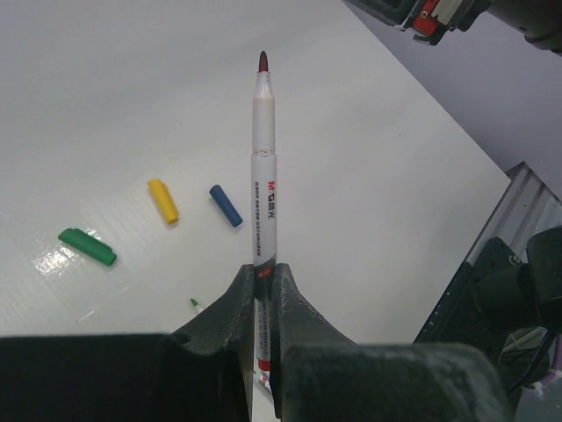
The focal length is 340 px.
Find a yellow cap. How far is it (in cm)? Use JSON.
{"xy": [159, 189], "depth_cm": 29.7}
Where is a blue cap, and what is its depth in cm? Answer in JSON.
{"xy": [217, 193], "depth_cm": 31.5}
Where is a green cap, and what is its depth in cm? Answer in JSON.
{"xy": [75, 237], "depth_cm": 25.5}
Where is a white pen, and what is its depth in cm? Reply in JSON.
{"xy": [264, 158], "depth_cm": 12.2}
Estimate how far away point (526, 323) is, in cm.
33.6
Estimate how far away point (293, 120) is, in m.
0.409
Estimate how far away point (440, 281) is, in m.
0.392
